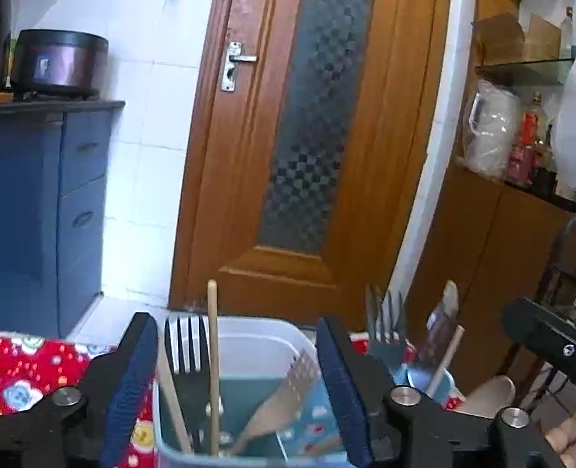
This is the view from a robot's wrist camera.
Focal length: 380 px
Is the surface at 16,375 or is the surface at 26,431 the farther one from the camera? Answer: surface at 16,375
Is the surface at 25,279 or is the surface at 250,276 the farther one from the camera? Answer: surface at 250,276
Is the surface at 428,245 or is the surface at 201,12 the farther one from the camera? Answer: surface at 428,245
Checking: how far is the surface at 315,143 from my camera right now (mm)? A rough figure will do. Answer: 1348
